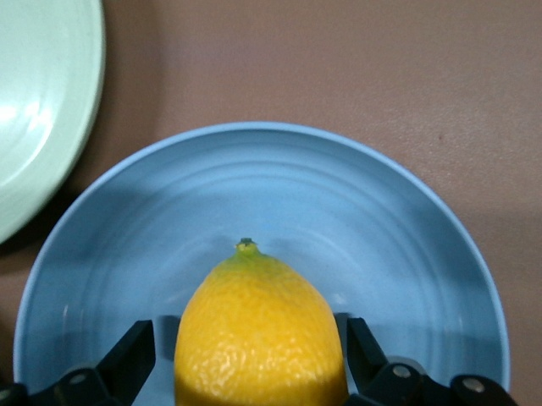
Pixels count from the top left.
Expressed in the hand's own frame, the displacement to the blue plate at (381, 219) is 6 cm right, 6 cm up and 2 cm back.
The distance separating the yellow lemon at (258, 331) from the fingertips is 7 cm.
